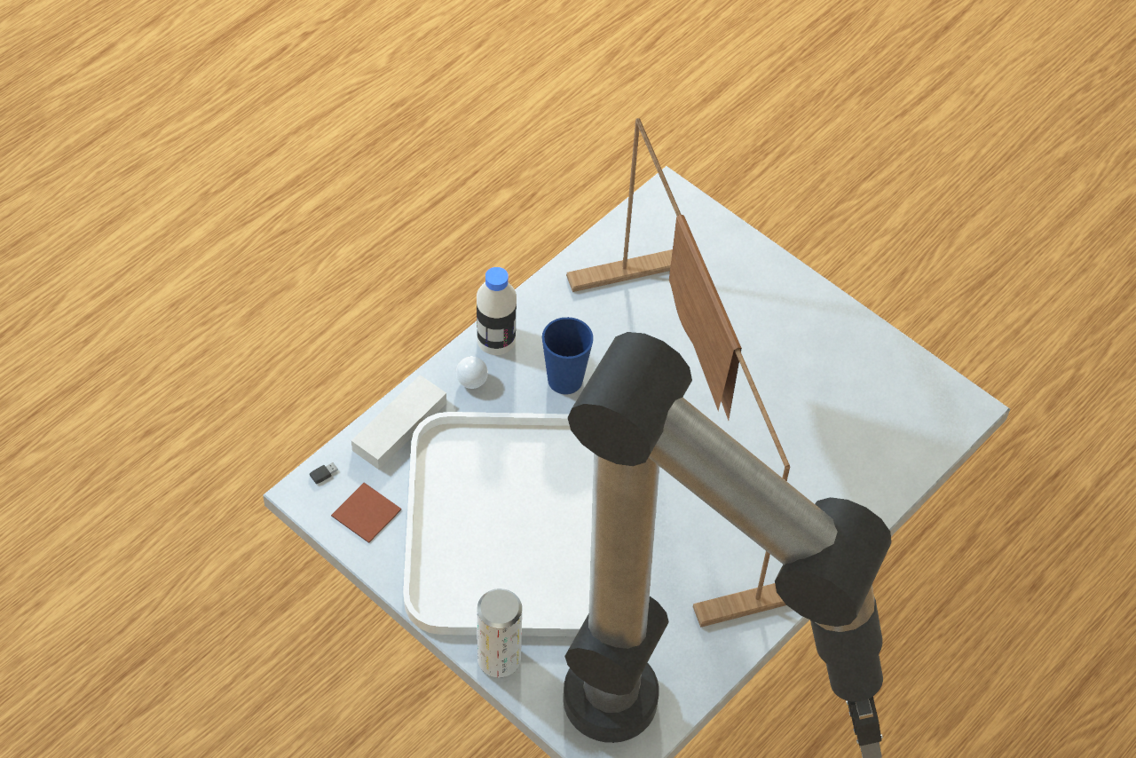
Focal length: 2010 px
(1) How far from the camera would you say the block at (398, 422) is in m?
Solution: Depth: 2.63 m.
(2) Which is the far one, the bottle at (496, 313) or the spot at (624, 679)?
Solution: The bottle at (496, 313) is deeper.
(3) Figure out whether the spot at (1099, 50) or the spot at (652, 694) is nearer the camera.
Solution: It's the spot at (652, 694).
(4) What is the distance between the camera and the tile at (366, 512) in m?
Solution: The camera is 2.57 m from the tile at (366, 512).
